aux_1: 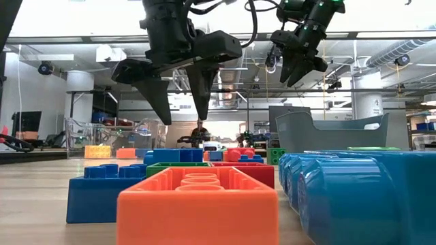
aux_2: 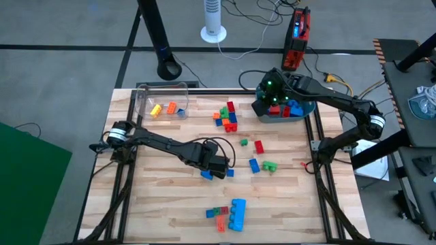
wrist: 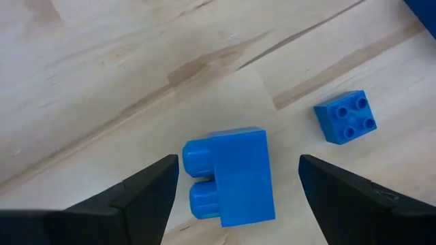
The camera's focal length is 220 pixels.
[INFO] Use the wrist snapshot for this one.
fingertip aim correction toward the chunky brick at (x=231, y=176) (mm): 3 to the left / 27 down
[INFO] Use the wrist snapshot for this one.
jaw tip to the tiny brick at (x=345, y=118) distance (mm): 97
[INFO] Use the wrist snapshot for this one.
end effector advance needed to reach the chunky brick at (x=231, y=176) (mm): 30
